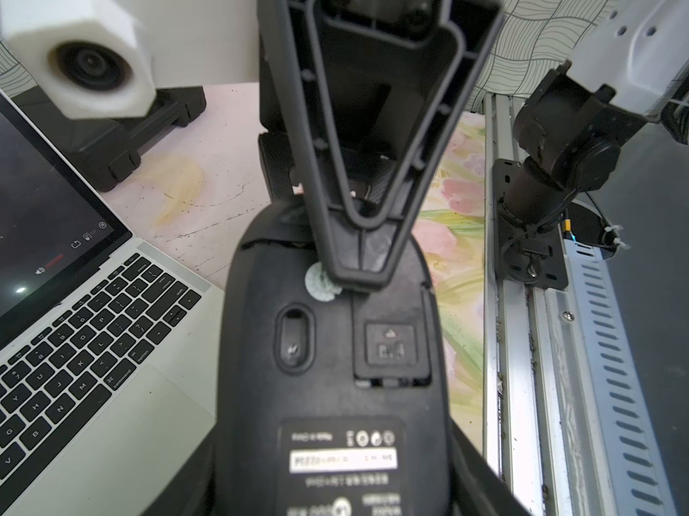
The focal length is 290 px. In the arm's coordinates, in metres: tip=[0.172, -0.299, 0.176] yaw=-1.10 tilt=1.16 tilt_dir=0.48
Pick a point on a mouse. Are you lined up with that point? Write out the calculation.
Mouse: pixel (325, 360)
Going straight down, the gripper lands at: (332, 418)
Error right in the picture ≈ 0.000 m
Error up in the picture ≈ 0.004 m
Picture right, in the arm's axes = (cos(yaw), sin(yaw)) = (cos(-1.10), sin(-1.10)) = (0.454, -0.891)
Picture up, in the arm's axes = (-sin(yaw), cos(yaw)) = (0.891, 0.454)
Move = error right × picture right + error up × picture up = 0.000 × (0.454, -0.891) + 0.004 × (0.891, 0.454) = (0.004, 0.002) m
Goal = tip + move = (0.172, -0.299) + (0.004, 0.002) = (0.176, -0.297) m
Distance to move = √(0.004² + 0.002²) = 0.004 m
Lined up (within 0.02 m)? 0.004 < 0.02, so yes
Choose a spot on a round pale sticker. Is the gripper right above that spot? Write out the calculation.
Round pale sticker: pixel (320, 281)
Going straight down, the gripper lands at: (332, 418)
Error right in the picture ≈ -0.002 m
Error up in the picture ≈ 0.021 m
Picture right, in the arm's axes = (cos(yaw), sin(yaw)) = (cos(-1.10), sin(-1.10)) = (0.454, -0.891)
Picture up, in the arm's axes = (-sin(yaw), cos(yaw)) = (0.891, 0.454)
Move = error right × picture right + error up × picture up = -0.002 × (0.454, -0.891) + 0.021 × (0.891, 0.454) = (0.018, 0.011) m
Goal = tip + move = (0.172, -0.299) + (0.018, 0.011) = (0.190, -0.288) m
Distance to move = √(0.018² + 0.011²) = 0.021 m
Lined up (within 0.02 m)? 0.021 ≥ 0.02, so no
